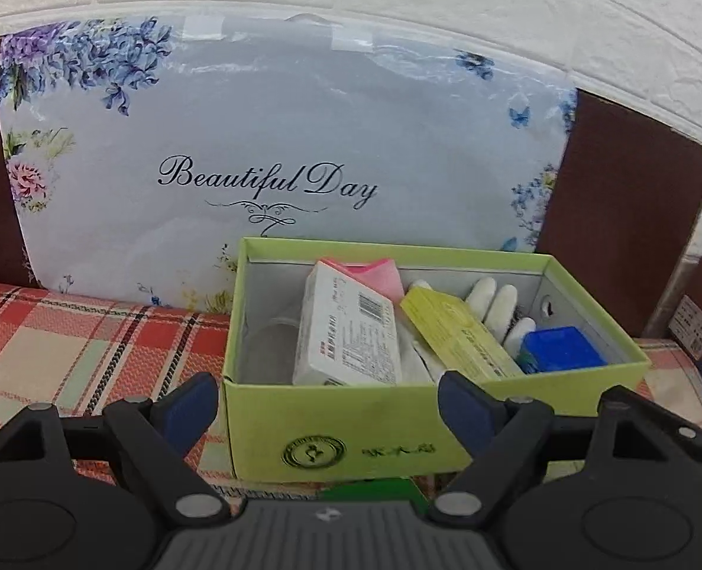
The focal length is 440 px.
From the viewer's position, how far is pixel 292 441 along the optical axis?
0.226 m

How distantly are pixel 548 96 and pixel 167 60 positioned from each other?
29.2 centimetres

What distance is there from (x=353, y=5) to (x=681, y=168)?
1.139 ft

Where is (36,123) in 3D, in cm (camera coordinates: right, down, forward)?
(-25.8, -13.2, 27.6)

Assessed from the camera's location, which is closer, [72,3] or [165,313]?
[72,3]

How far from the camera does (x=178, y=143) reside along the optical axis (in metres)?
0.305

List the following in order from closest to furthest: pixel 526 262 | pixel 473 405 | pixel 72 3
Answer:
pixel 473 405
pixel 72 3
pixel 526 262

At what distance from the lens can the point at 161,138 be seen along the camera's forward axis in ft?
0.986

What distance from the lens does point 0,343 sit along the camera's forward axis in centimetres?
29.7

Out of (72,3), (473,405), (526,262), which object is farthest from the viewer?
(526,262)

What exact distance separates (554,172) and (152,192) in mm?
337

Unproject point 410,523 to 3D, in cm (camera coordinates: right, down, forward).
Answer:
(0.9, 3.5, 5.8)

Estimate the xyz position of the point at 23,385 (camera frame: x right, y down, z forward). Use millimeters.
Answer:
(-258, 83, 271)

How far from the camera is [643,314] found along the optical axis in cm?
43.7

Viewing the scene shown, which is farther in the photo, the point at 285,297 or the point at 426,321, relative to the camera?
the point at 285,297

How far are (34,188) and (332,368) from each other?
308 millimetres

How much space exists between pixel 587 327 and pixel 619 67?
0.234 m

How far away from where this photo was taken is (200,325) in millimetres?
371

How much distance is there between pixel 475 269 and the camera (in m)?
0.369

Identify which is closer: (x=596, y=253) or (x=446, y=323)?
(x=446, y=323)

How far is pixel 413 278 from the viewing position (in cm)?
36.2

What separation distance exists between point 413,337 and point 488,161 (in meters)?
0.151

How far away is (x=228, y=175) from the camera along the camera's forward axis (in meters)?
0.324
